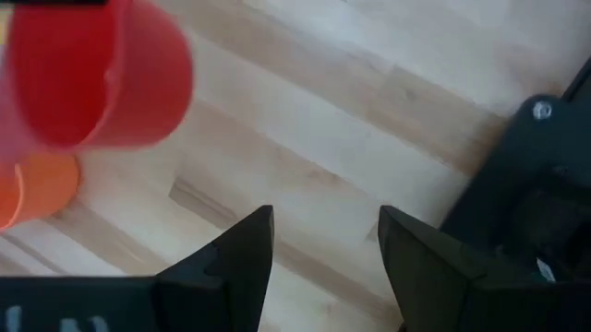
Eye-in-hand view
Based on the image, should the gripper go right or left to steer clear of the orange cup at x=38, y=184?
right
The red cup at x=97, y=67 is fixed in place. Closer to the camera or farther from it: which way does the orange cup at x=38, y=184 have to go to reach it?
closer
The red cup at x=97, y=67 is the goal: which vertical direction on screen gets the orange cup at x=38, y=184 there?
up
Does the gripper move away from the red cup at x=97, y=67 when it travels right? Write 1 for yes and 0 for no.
1
